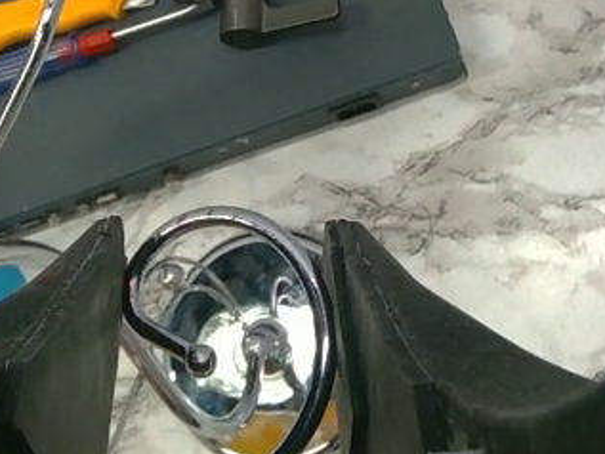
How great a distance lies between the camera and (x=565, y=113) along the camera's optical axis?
44.8 centimetres

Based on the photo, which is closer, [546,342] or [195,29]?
[546,342]

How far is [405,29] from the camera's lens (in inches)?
17.20

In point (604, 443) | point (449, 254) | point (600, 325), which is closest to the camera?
point (604, 443)

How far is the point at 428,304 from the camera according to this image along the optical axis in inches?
3.98

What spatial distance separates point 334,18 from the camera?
1.394 ft

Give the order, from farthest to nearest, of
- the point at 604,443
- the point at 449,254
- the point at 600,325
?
1. the point at 449,254
2. the point at 600,325
3. the point at 604,443

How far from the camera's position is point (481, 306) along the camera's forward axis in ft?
1.47

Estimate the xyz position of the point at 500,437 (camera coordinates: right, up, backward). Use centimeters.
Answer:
(1.2, -1.3, -4.9)

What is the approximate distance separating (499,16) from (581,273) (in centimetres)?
16.5

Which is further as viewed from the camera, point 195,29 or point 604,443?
point 195,29

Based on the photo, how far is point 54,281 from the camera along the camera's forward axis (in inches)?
4.31

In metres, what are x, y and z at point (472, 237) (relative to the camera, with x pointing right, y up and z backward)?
(0.101, -0.005, -0.456)

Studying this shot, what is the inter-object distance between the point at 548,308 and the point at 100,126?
30.1 cm

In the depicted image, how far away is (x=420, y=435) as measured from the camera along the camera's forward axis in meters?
0.07

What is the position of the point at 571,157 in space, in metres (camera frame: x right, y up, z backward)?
(0.158, 0.042, -0.444)

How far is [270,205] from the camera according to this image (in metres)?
0.49

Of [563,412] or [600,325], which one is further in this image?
[600,325]

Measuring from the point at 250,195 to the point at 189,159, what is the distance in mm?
49

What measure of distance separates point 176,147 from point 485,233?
0.647ft

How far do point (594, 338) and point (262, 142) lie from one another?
227mm

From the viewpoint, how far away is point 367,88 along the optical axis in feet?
1.45

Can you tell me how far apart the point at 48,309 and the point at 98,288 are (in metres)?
0.01
